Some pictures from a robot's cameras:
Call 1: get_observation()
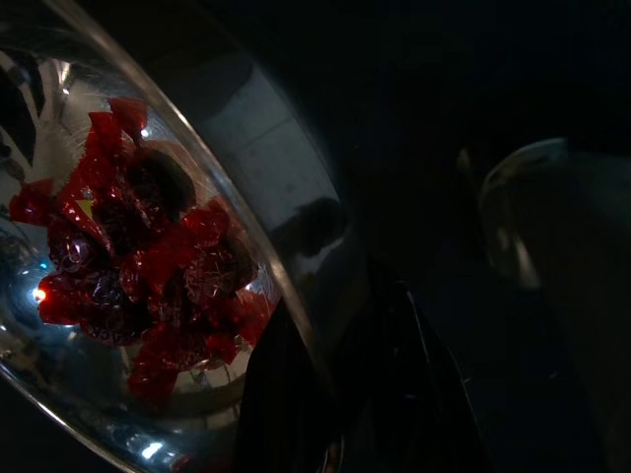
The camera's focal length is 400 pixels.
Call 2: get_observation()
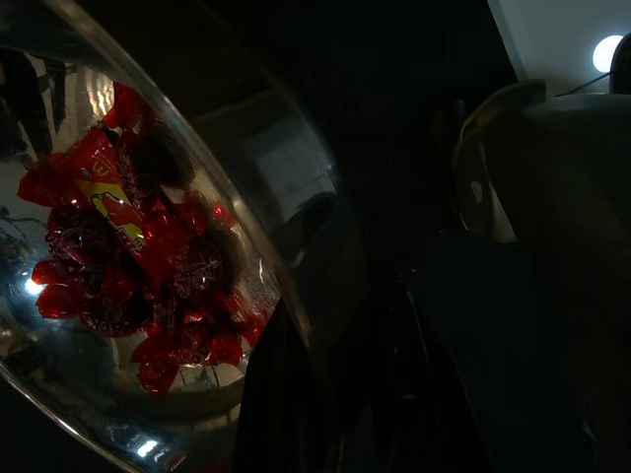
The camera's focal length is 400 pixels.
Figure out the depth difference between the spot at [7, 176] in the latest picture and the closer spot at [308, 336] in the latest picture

Approximately 0.091 metres.

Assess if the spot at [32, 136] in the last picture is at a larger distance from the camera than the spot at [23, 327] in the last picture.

no

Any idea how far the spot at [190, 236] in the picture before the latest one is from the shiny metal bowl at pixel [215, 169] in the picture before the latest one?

Just about 0.083 metres.

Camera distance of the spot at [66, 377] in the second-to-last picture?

The depth is 0.197 metres.

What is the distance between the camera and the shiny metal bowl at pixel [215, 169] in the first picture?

It's 0.059 metres away.

